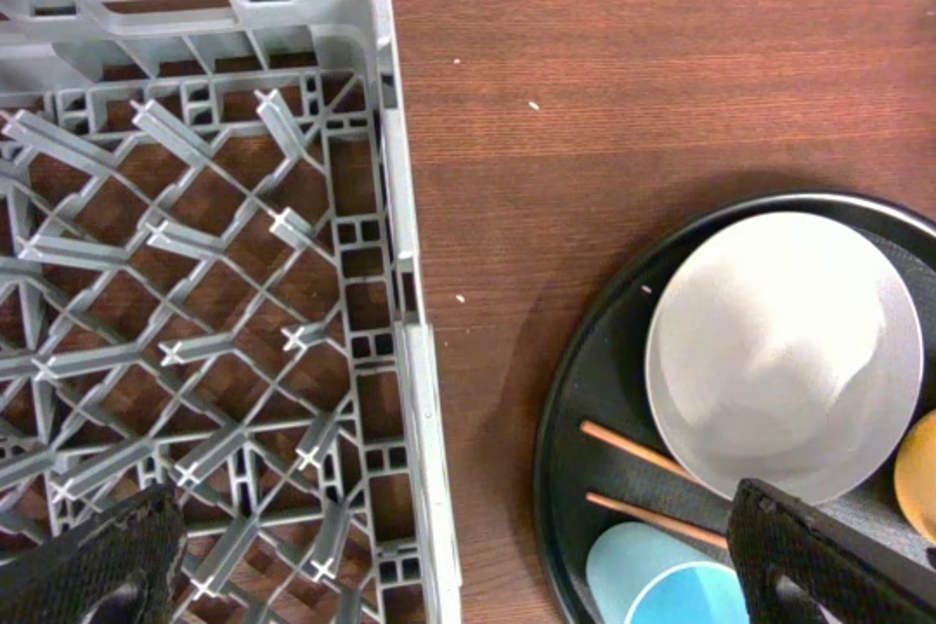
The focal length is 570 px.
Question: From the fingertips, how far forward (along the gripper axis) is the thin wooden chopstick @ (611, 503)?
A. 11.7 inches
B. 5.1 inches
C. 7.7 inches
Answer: C. 7.7 inches

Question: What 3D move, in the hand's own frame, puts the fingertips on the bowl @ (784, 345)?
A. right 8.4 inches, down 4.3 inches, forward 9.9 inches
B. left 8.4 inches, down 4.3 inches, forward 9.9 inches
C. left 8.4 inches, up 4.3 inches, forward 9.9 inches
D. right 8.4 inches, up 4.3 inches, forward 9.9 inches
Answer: A. right 8.4 inches, down 4.3 inches, forward 9.9 inches

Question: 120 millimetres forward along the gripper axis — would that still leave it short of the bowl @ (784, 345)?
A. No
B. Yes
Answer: B. Yes

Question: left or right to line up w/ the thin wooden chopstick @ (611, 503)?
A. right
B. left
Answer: A. right

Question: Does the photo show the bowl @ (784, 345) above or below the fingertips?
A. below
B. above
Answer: B. above

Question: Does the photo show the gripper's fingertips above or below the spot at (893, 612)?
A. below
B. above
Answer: B. above

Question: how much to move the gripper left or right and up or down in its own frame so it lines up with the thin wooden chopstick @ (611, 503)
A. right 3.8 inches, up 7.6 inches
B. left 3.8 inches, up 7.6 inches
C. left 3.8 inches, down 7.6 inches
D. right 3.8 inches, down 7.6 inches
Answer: D. right 3.8 inches, down 7.6 inches

